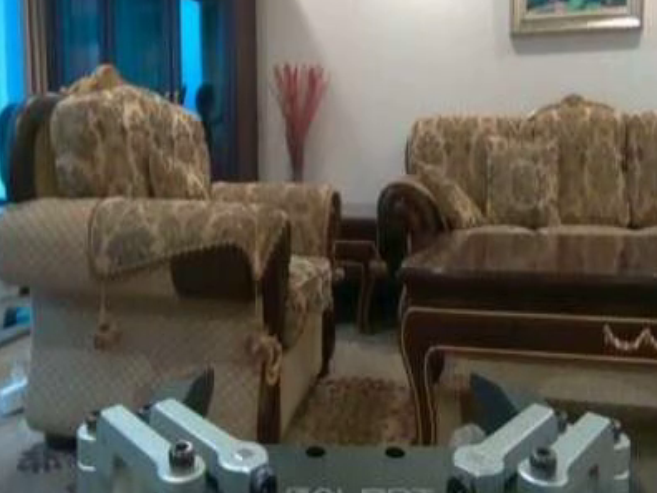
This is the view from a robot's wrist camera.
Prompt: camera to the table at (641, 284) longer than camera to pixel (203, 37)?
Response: Nope

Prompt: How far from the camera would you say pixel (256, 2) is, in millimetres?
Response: 3874

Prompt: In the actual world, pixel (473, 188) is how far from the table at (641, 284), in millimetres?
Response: 1742

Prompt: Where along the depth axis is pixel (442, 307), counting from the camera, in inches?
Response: 68.9

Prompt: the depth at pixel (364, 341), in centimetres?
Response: 296.6

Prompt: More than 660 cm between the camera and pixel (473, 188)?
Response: Nope

